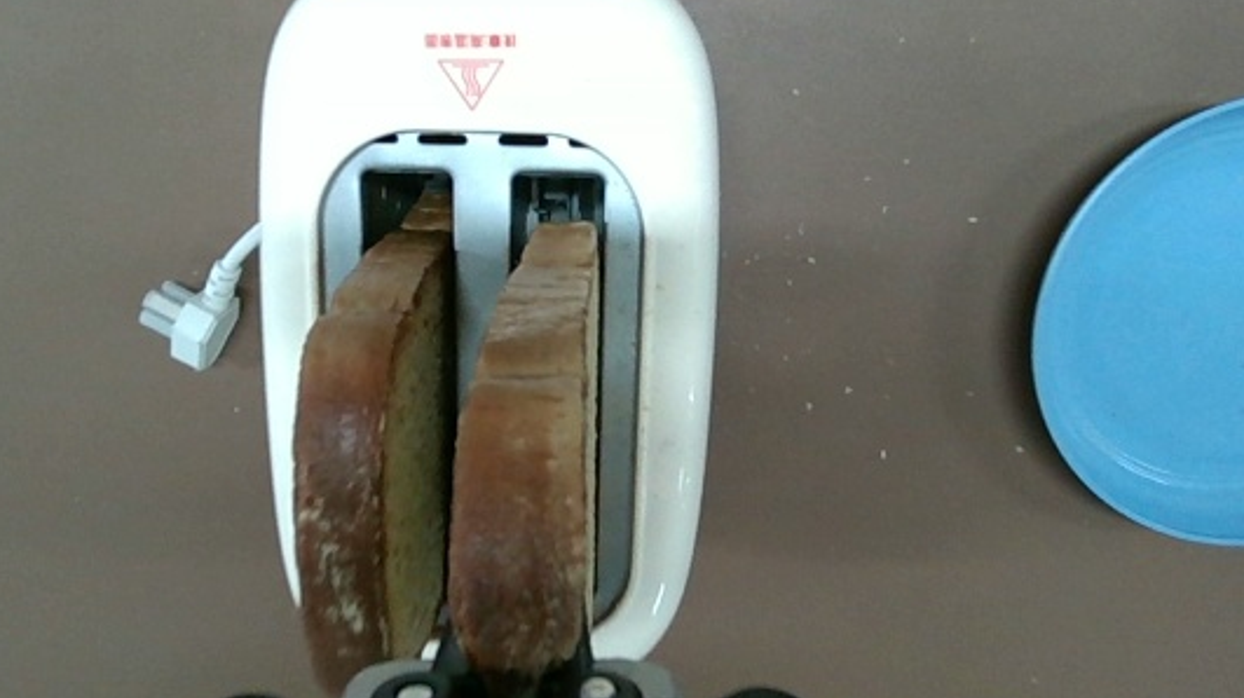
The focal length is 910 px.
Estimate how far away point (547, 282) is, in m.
0.20
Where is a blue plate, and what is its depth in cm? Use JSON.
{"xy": [1205, 324], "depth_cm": 39.9}
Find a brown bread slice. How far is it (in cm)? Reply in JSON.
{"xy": [525, 432], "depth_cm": 13.6}
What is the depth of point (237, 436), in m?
0.43
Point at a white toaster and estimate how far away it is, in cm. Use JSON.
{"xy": [493, 62], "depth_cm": 23.8}
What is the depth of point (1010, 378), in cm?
41.4
